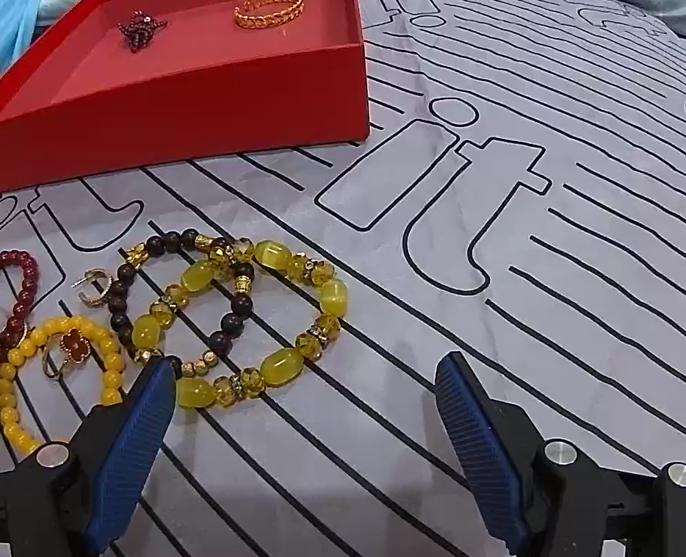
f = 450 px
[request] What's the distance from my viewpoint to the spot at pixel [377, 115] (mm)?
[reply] ~221 mm.
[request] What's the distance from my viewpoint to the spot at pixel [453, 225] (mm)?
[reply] ~177 mm.
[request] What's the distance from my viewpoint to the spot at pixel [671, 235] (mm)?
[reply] ~162 mm.
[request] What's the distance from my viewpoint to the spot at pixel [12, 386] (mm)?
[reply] ~148 mm.
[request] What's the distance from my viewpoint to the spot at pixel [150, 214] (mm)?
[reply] ~196 mm.
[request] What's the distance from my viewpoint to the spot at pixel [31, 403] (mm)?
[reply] ~145 mm.
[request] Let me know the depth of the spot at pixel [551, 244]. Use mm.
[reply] ~167 mm.
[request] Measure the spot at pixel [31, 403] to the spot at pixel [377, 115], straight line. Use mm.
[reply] ~208 mm.
